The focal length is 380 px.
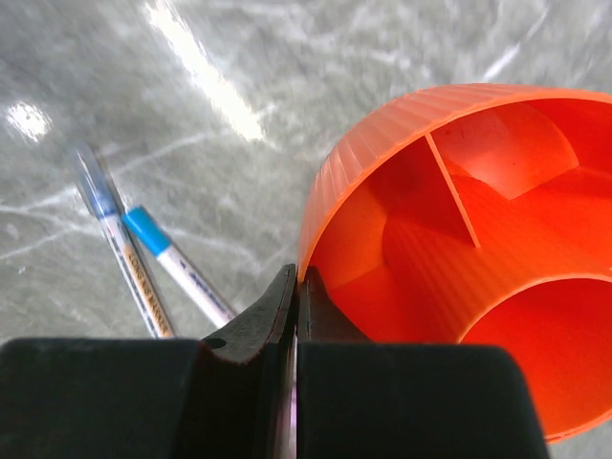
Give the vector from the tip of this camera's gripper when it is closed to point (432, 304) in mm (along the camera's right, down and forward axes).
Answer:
(48, 9, -14)

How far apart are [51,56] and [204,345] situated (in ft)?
0.78

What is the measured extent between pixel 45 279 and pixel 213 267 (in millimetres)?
98

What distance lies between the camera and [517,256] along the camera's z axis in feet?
0.39

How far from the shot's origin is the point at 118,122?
0.705 ft

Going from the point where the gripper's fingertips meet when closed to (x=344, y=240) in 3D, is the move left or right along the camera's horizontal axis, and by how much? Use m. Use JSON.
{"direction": "right", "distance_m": 0.020}

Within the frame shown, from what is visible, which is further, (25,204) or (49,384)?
(25,204)

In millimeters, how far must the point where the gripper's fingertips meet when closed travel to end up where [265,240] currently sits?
94

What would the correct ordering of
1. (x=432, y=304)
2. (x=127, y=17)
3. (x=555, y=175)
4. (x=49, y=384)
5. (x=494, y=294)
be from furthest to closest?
1. (x=127, y=17)
2. (x=555, y=175)
3. (x=432, y=304)
4. (x=494, y=294)
5. (x=49, y=384)

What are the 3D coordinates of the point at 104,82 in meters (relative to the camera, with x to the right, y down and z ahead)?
(-0.118, -0.082, 0.211)

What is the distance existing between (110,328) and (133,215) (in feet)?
0.24

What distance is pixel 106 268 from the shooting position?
0.741ft

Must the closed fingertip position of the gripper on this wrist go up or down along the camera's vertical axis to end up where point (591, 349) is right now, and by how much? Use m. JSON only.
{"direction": "down", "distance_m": 0.026}

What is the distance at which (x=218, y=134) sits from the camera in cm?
22.5

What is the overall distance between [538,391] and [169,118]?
224 millimetres

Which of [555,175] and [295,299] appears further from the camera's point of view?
[555,175]

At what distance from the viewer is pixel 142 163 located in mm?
220

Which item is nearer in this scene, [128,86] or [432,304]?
[432,304]

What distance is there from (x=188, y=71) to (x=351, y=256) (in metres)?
0.14

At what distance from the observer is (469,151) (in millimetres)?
171

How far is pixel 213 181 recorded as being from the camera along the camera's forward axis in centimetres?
22.9

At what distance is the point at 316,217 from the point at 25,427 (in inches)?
3.82

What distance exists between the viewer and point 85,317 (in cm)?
22.8

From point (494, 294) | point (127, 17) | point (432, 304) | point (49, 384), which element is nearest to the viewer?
point (49, 384)

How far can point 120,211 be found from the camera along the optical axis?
22.2 centimetres

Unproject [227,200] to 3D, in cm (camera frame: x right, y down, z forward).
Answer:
(-5.3, -1.7, 23.2)

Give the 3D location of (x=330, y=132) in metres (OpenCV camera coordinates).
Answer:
(0.011, -0.060, 0.236)
